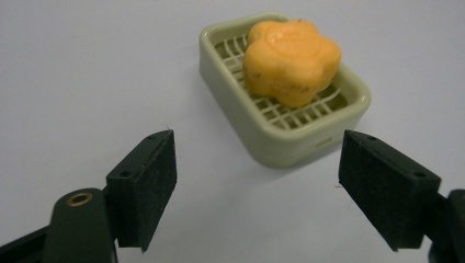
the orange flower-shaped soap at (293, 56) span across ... 6.0 cm
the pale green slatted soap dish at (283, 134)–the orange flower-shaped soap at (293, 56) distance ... 4.7 cm
